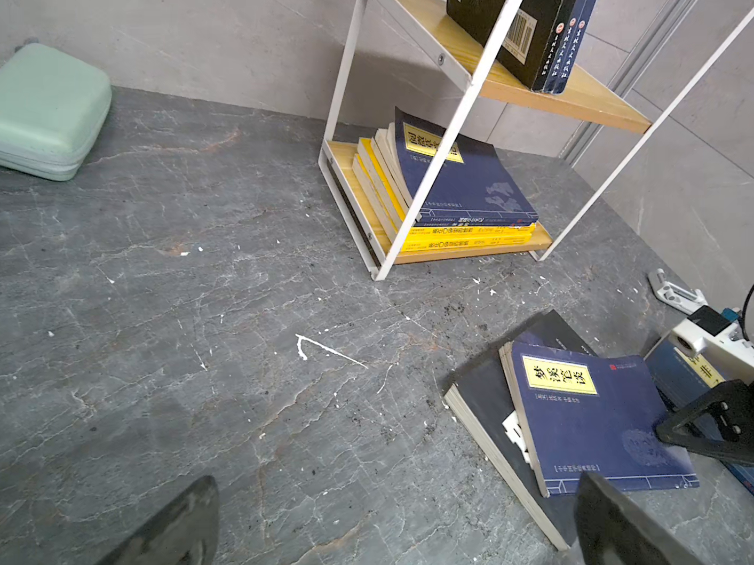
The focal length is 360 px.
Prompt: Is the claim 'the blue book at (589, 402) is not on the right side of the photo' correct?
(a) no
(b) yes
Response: (a) no

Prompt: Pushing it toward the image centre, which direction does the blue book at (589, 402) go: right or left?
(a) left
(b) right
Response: (a) left

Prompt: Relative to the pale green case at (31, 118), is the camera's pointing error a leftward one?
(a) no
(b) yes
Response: (a) no

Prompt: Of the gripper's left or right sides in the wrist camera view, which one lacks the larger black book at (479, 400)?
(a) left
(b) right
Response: (a) left

